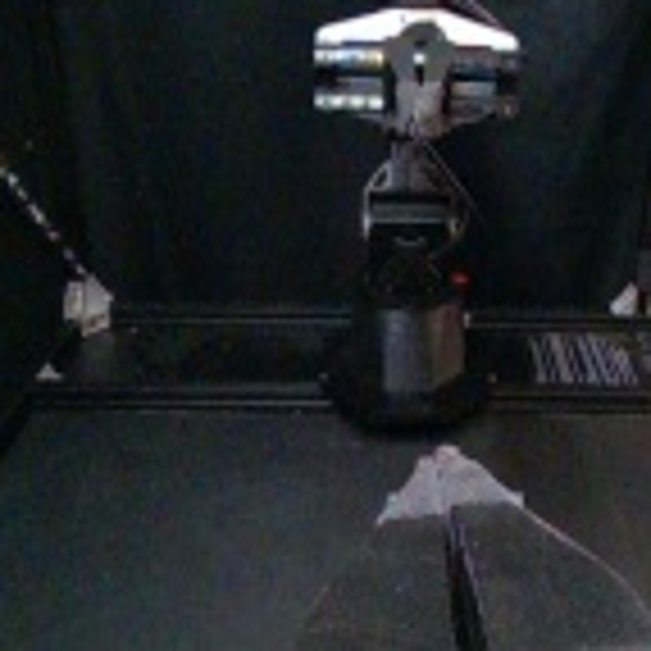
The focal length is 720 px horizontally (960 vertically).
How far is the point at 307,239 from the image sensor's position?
3.325ft

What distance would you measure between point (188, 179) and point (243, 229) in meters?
0.09

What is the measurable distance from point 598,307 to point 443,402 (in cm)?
35.5

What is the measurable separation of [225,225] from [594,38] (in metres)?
0.53

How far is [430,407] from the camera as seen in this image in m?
0.77

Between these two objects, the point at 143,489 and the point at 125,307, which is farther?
the point at 125,307

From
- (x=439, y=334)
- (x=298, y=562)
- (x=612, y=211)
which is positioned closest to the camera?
(x=298, y=562)

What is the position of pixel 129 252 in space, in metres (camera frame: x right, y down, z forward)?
(-0.267, -0.074, 1.039)

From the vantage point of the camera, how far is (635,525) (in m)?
0.63

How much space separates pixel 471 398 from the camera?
0.78 metres

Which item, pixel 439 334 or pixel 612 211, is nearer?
pixel 439 334

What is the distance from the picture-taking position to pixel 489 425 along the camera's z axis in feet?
2.53

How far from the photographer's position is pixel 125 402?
2.722 ft

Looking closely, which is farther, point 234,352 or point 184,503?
point 234,352

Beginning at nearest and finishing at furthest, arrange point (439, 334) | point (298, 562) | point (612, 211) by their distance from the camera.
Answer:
1. point (298, 562)
2. point (439, 334)
3. point (612, 211)

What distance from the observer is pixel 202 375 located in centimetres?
90.0

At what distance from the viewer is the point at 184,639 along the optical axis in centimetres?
55.7

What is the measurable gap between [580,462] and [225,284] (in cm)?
54.5

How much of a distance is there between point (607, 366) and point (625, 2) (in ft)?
1.13

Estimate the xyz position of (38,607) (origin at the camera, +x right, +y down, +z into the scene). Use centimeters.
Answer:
(-22.8, 17.1, 59.6)

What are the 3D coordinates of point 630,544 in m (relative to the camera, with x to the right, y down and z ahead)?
(0.277, 0.149, 0.612)

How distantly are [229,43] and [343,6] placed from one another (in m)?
0.15

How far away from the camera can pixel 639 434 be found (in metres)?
0.74
